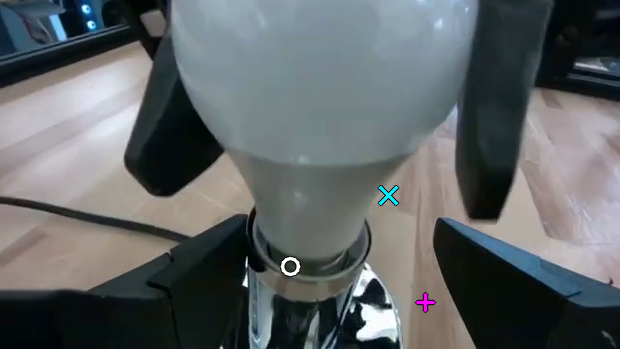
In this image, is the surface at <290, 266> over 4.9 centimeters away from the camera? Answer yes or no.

yes

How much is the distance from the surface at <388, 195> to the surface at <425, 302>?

About 8.6 centimeters, straight-line.

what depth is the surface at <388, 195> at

I'd say 23.6 centimeters.

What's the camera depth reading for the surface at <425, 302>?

About 16.9 centimeters from the camera.

